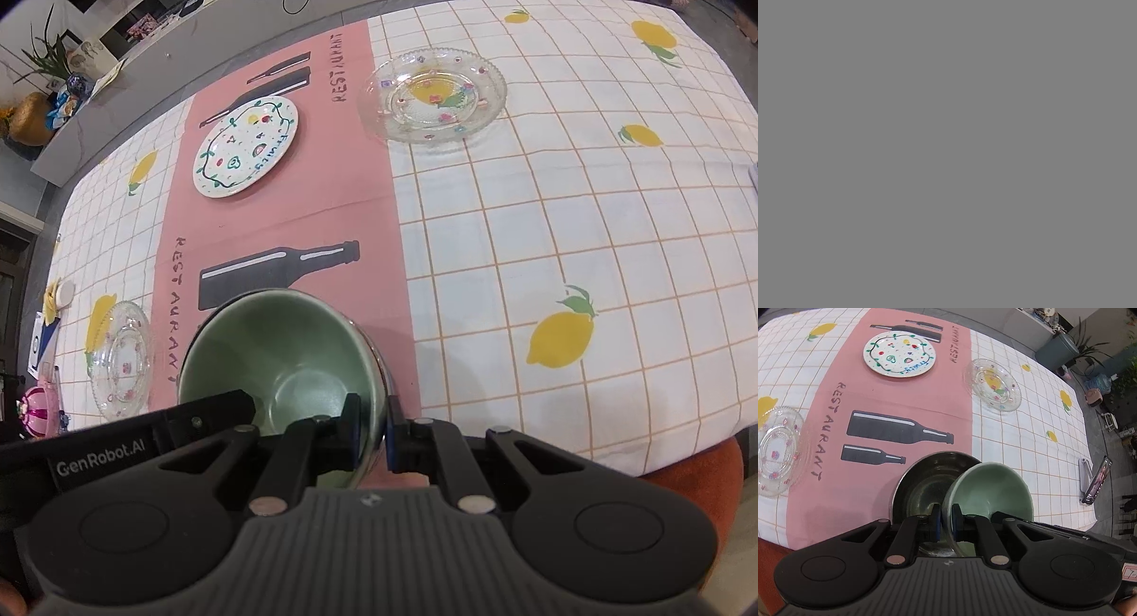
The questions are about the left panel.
Input: farther from camera: the green bowl at x=280, y=360 or the surface at x=407, y=558?
Output: green bowl at x=280, y=360
Input: Length of the straight line joining the green bowl at x=280, y=360 and the surface at x=398, y=371? Measure in mm. Just the number.
Output: 110
Input: Tell me which of the surface at x=564, y=87 and the surface at x=159, y=126 sits nearer to the lens.
Output: surface at x=564, y=87
